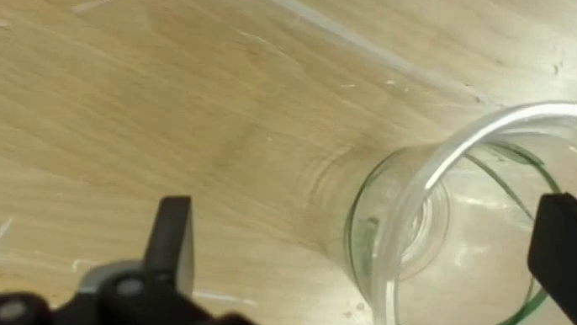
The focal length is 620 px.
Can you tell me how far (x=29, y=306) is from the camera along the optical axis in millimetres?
101

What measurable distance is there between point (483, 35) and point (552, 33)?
36 mm

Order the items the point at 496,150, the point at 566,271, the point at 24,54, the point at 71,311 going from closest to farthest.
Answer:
the point at 71,311, the point at 566,271, the point at 24,54, the point at 496,150

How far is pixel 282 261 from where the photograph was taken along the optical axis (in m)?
0.273

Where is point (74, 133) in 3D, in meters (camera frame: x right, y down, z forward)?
(-0.088, -0.012, 0.252)

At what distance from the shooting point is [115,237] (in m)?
0.257

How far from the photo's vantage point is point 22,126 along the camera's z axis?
248mm

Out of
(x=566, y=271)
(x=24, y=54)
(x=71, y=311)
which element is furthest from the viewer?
(x=24, y=54)

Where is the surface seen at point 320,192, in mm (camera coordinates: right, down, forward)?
(14, 14, 276)

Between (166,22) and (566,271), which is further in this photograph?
(166,22)

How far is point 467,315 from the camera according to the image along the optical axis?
11.50 inches

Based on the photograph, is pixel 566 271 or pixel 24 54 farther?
pixel 24 54

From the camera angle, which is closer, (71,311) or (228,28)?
(71,311)

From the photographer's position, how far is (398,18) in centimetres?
28.2

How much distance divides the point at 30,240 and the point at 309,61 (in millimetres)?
140

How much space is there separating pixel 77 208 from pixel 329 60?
0.125m

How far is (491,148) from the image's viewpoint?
0.287 meters

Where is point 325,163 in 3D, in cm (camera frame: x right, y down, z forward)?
(1.7, 0.1, 27.6)

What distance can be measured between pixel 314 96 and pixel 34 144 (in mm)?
120

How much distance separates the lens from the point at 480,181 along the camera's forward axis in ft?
0.957

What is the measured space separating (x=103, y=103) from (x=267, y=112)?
0.227 ft

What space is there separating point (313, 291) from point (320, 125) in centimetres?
7.5

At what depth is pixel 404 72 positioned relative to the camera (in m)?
0.283
